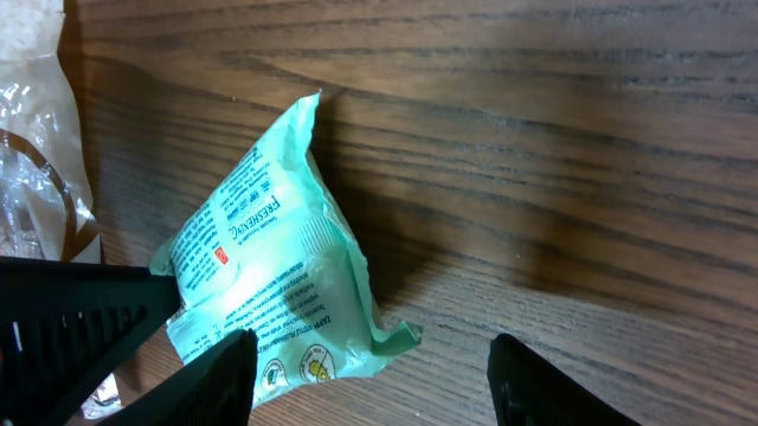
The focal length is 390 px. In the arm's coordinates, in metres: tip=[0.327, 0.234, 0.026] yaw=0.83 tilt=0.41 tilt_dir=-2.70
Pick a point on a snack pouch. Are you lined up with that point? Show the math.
Snack pouch: at (264, 258)
Where the gripper would land: (393, 324)
Error right in the image ~ -0.042 m
Error up in the image ~ 0.013 m
Image right, in the arm's axes = (cos(yaw), sin(yaw)) = (cos(0.83), sin(0.83)) = (0.675, 0.738)
Image up, in the arm's axes = (-sin(yaw), cos(yaw)) = (-0.738, 0.675)
Move = error right * image right + error up * image up = -0.042 * (0.675, 0.738) + 0.013 * (-0.738, 0.675) = (-0.038, -0.022) m
Target = tip + move = (0.327, 0.234) + (-0.038, -0.022) = (0.289, 0.212) m
Length of the move = sqrt((-0.038)**2 + (-0.022)**2) = 0.044 m
Lined up (within 0.02 m)? 0.044 >= 0.02, so no
